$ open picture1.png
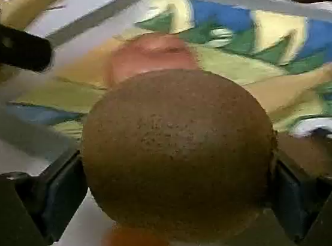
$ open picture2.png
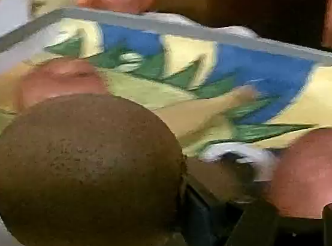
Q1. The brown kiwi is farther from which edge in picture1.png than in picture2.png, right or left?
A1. left

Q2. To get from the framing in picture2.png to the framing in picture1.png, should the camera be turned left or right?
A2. left

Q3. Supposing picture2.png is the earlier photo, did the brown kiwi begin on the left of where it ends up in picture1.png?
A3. yes

